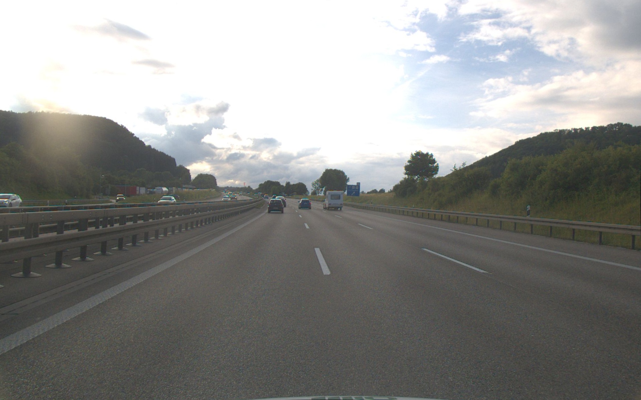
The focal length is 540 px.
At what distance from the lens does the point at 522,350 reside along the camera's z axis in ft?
18.1

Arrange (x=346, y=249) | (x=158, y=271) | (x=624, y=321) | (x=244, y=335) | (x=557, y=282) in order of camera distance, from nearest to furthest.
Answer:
(x=244, y=335)
(x=624, y=321)
(x=557, y=282)
(x=158, y=271)
(x=346, y=249)

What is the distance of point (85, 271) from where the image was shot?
10.7 m

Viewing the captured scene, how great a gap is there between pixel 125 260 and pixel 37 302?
5224 mm

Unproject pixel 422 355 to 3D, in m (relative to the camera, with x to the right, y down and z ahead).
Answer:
(0.95, 1.50, 5.34)

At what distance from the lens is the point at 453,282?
397 inches

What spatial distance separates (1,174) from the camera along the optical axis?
72.5 m

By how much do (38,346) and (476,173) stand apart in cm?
5566

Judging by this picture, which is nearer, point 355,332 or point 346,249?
point 355,332

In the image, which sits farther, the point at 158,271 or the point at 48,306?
the point at 158,271

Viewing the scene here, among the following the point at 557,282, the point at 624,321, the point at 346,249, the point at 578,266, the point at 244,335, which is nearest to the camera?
the point at 244,335

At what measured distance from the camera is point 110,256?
1347 centimetres

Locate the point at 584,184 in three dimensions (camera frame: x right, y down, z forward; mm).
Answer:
(16092, -739, 33531)

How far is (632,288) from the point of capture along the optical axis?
953cm

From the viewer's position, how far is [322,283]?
971cm

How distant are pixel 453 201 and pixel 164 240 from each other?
41979 millimetres

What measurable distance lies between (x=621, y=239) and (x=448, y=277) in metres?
12.5

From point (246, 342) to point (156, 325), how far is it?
141 cm

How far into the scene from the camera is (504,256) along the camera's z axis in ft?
48.7

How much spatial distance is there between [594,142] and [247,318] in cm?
3635

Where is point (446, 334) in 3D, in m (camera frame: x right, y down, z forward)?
(1.39, 1.50, 6.18)

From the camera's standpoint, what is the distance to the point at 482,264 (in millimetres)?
12907

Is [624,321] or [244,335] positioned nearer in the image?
[244,335]
